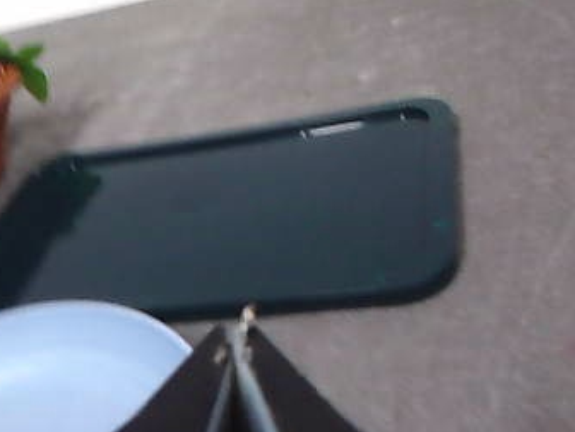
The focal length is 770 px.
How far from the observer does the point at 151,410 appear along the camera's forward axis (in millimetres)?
98

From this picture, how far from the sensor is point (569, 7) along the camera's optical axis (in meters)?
0.506

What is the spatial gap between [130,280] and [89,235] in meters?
0.059

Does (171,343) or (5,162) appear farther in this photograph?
(5,162)

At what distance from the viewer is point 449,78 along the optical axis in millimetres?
472

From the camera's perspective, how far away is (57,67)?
2.229 ft

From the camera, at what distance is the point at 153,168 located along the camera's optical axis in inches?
18.42

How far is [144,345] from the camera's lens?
0.316 m

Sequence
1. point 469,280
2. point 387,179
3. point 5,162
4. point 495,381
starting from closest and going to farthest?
point 495,381 → point 469,280 → point 387,179 → point 5,162

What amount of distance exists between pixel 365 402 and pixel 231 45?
39.3cm

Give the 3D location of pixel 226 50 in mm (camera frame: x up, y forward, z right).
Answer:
(132, 608, -48)

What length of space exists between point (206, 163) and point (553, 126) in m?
0.191

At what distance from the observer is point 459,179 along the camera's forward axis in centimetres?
38.1

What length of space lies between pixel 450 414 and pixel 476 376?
0.019 m

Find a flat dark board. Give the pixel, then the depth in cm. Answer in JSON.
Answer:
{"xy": [257, 215], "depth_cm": 39.5}

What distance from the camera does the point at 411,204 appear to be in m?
0.368

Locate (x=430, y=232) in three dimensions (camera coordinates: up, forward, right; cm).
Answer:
(-0.7, 34.3, 6.2)

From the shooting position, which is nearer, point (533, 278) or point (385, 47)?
point (533, 278)
